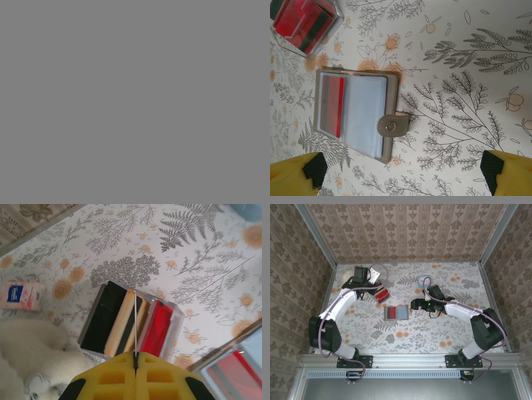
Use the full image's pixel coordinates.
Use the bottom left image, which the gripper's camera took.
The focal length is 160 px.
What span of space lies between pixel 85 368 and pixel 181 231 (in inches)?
11.48

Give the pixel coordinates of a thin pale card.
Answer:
[135,322]

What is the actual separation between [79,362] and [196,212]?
1.112ft

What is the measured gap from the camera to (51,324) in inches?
10.63

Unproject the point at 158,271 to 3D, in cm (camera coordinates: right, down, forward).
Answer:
(4.6, -5.5, 28.7)

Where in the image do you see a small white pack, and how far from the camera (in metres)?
(24, 295), 0.285 metres

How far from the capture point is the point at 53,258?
0.33m

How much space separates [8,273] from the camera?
13.40 inches

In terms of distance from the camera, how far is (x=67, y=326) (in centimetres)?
28.7

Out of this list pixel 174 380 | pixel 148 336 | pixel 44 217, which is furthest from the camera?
pixel 44 217

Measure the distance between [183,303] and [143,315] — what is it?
0.265 ft

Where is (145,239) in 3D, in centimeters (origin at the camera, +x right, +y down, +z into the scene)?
(2.5, -12.2, 30.8)

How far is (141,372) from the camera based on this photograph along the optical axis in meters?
0.07

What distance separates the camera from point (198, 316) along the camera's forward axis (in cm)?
25.6

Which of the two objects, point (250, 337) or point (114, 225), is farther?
point (114, 225)

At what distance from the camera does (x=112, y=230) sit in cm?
32.6

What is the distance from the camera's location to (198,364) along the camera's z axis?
0.24m

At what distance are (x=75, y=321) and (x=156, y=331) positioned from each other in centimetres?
15.1

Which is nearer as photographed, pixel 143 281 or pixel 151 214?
pixel 143 281
